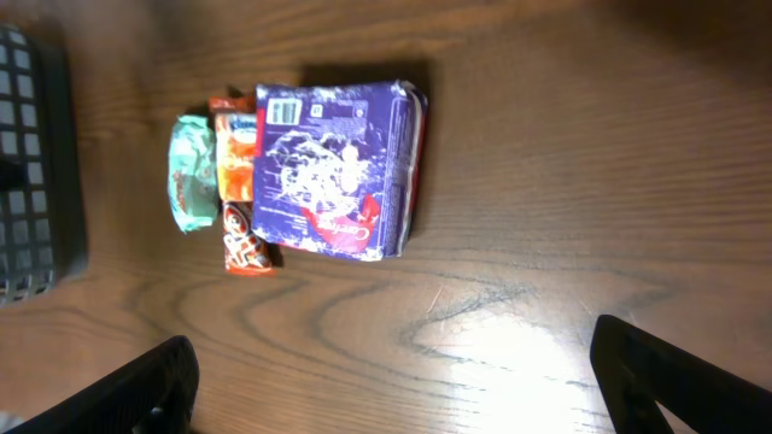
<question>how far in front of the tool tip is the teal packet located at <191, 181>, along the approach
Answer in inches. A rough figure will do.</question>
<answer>11</answer>
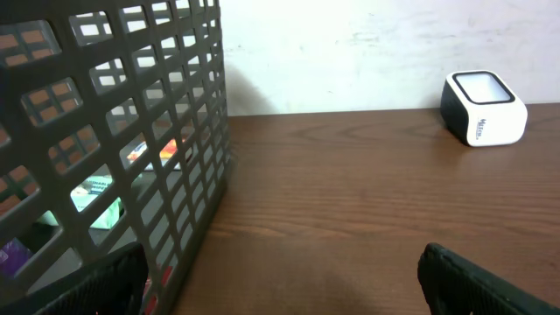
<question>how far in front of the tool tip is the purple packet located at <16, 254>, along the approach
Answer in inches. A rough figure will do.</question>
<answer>5</answer>
